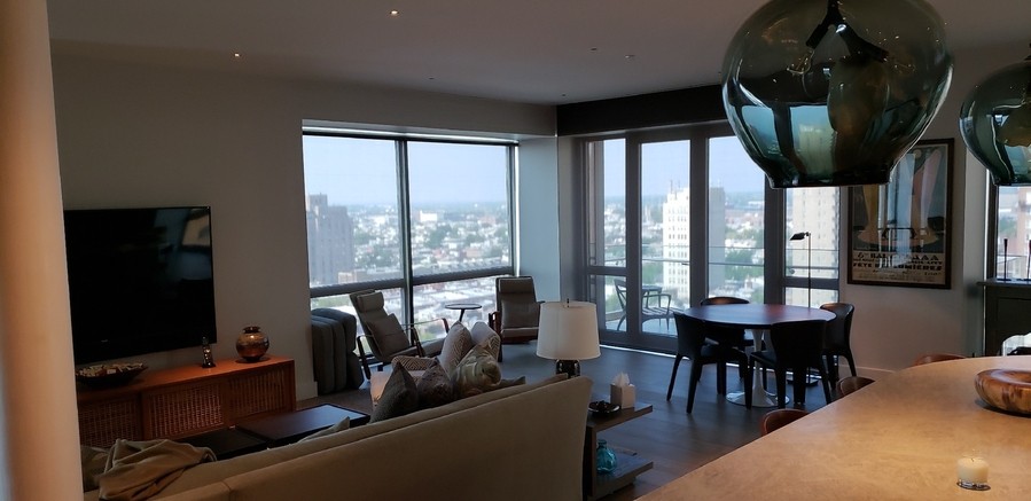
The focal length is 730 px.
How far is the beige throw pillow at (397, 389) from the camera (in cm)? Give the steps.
Opposite edges: (401, 363), (371, 422)
True size ≈ 31.7 cm
Size in the image = √((401 − 371)² + (422 − 363)²) = 66 px
Depth = focal length × true size / size in the image = 730 × 31.7 / 66 = 350.6 cm
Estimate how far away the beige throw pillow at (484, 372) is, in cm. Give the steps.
Opposite edges: (455, 395), (524, 379)
True size ≈ 37.2 cm
Size in the image = √((524 − 455)² + (395 − 379)²) = 71 px
Depth = focal length × true size / size in the image = 730 × 37.2 / 71 = 382.5 cm
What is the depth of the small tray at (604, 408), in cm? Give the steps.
Opposite edges: (588, 408), (621, 409)
True size ≈ 18.7 cm
Size in the image = √((621 − 588)² + (409 − 408)²) = 33 px
Depth = focal length × true size / size in the image = 730 × 18.7 / 33 = 413.7 cm
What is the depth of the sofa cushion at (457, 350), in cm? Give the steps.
Opposite edges: (468, 329), (439, 364)
True size ≈ 33.5 cm
Size in the image = √((468 − 439)² + (364 − 329)²) = 45 px
Depth = focal length × true size / size in the image = 730 × 33.5 / 45 = 543.4 cm
